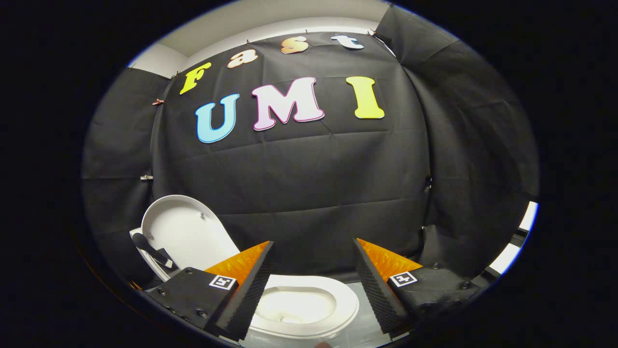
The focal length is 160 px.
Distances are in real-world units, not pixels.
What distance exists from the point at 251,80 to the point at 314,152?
0.651m

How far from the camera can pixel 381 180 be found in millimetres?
736

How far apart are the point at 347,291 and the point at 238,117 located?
984 millimetres

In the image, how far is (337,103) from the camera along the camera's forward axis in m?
0.711

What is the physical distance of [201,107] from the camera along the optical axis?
0.718m

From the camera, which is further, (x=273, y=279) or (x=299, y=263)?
(x=299, y=263)

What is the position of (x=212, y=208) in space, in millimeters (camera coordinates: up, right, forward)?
(-176, -559, 746)

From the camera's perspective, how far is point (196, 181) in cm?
73.8

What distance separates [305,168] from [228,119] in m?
0.542

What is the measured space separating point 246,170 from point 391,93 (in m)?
0.936

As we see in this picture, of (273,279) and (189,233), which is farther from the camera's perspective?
(273,279)

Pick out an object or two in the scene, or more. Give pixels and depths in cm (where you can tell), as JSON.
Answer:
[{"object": "seat", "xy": [309, 304]}, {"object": "lid", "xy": [186, 232], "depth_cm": 35.4}]

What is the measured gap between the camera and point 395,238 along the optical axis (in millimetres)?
760

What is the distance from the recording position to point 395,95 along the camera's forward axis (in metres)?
0.694

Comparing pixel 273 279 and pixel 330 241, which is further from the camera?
pixel 330 241

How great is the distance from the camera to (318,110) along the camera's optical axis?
0.716 meters

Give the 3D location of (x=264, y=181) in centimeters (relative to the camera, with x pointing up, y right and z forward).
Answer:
(-0.2, -23.1, 73.9)

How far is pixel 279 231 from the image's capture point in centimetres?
75.5
